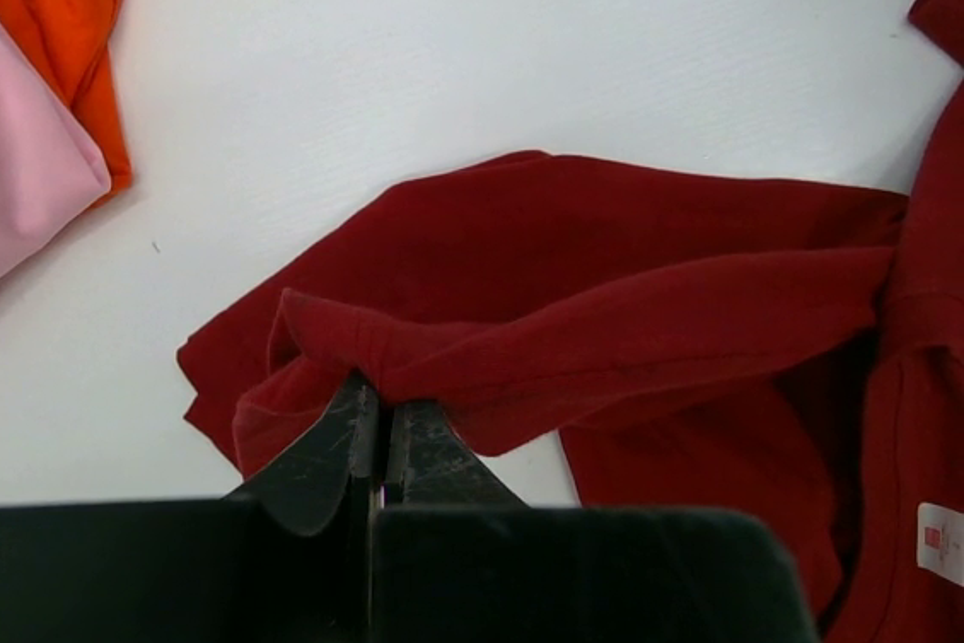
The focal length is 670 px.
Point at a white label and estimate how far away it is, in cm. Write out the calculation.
Location: (939, 539)
Edge pixels: (940, 507), (940, 577)
Span in pixels = 577 - 507 = 70 px
Physical span ≈ 2.5 cm
Distance = focal length × physical span / span in pixels = 670 × 2.5 / 70 = 23.9 cm
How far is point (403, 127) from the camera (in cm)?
32.0
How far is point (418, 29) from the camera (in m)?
0.322
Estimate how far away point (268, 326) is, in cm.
32.2
